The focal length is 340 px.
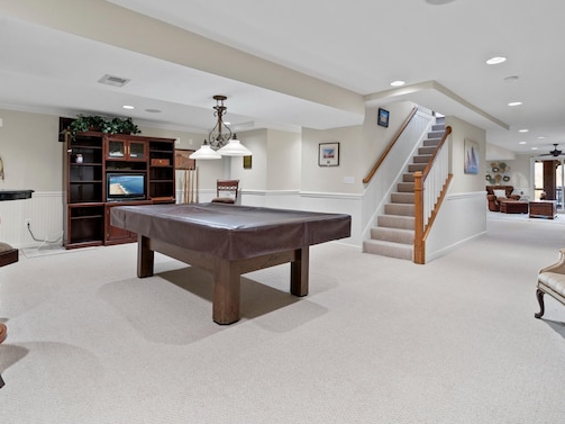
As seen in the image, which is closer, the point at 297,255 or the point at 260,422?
the point at 260,422

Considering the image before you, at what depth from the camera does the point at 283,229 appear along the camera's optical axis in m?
2.59

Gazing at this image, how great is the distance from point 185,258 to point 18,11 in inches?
82.9

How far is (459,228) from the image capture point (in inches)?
236

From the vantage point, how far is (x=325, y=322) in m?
2.70

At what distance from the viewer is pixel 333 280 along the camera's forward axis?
3.84 metres

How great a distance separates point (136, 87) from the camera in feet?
12.0

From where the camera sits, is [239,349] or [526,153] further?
[526,153]

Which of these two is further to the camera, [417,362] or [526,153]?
[526,153]

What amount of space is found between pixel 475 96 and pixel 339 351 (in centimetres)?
449

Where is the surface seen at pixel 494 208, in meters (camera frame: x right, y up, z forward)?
(7.99, 0.13, 12.54)

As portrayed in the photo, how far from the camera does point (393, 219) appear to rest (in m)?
5.55

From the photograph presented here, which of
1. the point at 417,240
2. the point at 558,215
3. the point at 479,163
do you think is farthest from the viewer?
the point at 558,215

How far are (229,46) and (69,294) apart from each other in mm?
2864

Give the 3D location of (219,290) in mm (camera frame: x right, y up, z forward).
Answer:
(-490, -616, 2680)

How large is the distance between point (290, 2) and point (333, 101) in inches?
81.2

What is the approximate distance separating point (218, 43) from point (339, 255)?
10.8ft

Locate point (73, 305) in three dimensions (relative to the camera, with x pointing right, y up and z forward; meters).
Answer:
(-1.84, -0.82, 3.06)

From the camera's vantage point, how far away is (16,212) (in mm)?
5596

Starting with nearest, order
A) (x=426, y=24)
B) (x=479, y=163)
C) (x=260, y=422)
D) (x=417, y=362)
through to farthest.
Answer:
(x=260, y=422)
(x=417, y=362)
(x=426, y=24)
(x=479, y=163)

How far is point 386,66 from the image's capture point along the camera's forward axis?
3802 millimetres

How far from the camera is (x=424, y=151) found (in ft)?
23.0

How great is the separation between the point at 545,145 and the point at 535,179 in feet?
8.85
